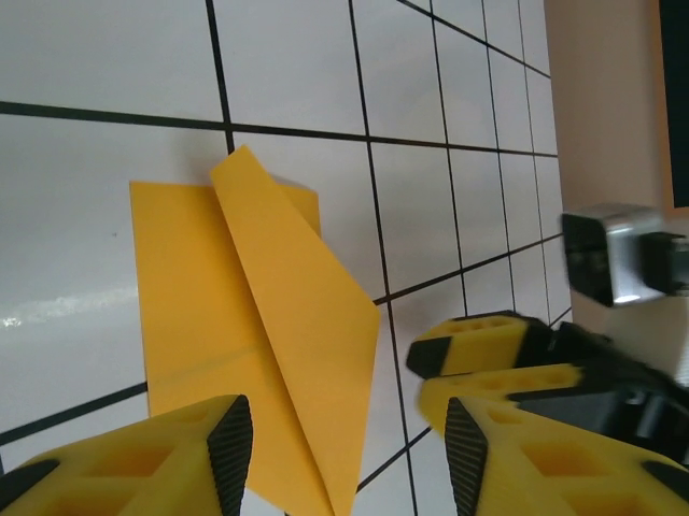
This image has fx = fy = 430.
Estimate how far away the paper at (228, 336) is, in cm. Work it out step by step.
Physical span ≈ 10.2 cm
Edges: (144, 343), (377, 324)
Apparent span = √((377 − 144)² + (343 − 324)²) = 234 px
Depth = focal length × physical span / apparent span = 430 × 10.2 / 234 = 18.7 cm
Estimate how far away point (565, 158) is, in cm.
60.3
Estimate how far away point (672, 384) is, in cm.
16.7
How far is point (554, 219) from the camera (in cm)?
52.9
